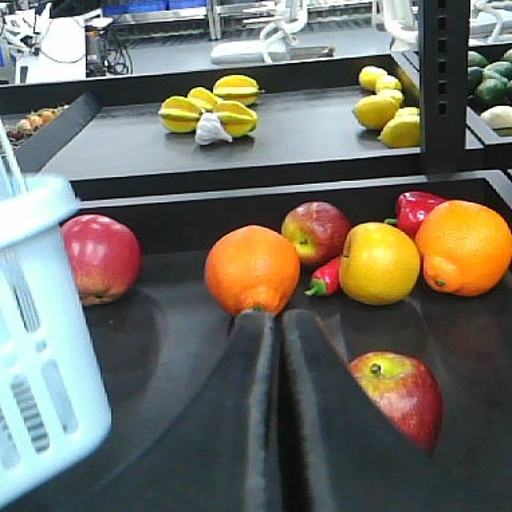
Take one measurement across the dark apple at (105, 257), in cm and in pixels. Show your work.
Physical size ≈ 9.0 cm
Opposite edges: (94, 215), (117, 298)
Size in pixels = sqrt((117 - 94)^2 + (298 - 215)^2) = 86 px
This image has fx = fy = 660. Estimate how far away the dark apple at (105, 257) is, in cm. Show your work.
Distance from the camera = focal length * physical size / size in pixels = 660 * 9.0 / 86 = 69.1 cm
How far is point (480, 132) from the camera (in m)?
0.92
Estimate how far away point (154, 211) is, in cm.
78.8
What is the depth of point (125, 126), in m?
1.38
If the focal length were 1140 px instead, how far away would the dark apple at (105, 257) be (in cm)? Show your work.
Distance from the camera = focal length * physical size / size in pixels = 1140 * 9.0 / 86 = 119.3 cm
